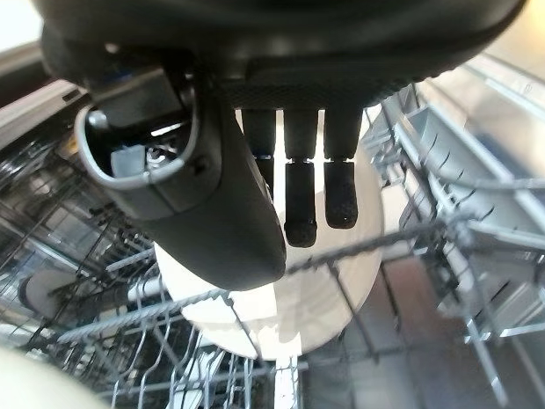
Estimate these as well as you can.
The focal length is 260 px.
Report the depth value at pixel (231,201). Reply in plain English. Answer: In camera coordinates, pixel (231,201) has a depth of 6.1 cm.
Pixel (186,147) and pixel (30,366): distance? Reply in plain English. Answer: The direct distance between pixel (186,147) and pixel (30,366) works out to 16.0 cm.
Find the distance between pixel (332,81) and pixel (330,173). Reply in plain English. Answer: Measured point to point, pixel (332,81) and pixel (330,173) are 7.4 cm apart.
From the camera, how far is pixel (330,173)? Reply in plain English. Answer: The estimated depth of pixel (330,173) from the camera is 13.6 cm.
